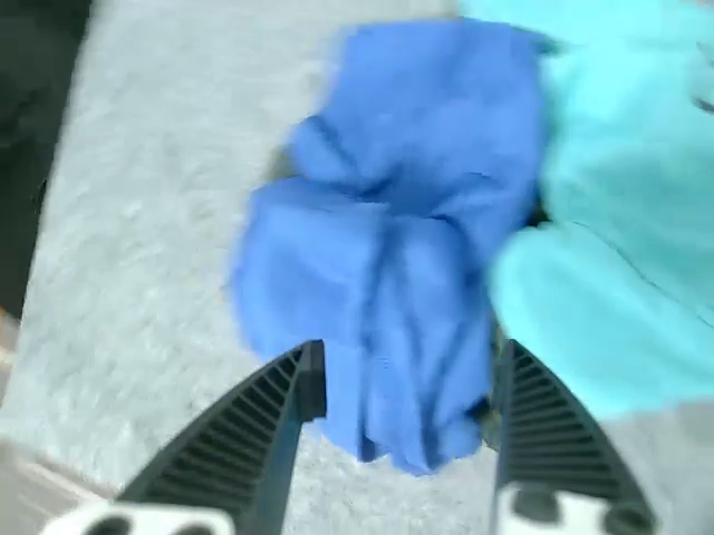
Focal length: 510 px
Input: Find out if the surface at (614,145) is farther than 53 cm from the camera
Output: No
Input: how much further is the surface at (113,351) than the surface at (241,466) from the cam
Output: 27.4 cm
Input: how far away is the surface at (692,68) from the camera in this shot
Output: 23.8 cm
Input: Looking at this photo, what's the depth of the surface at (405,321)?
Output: 25.1 cm
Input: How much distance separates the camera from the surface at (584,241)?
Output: 25.2 cm
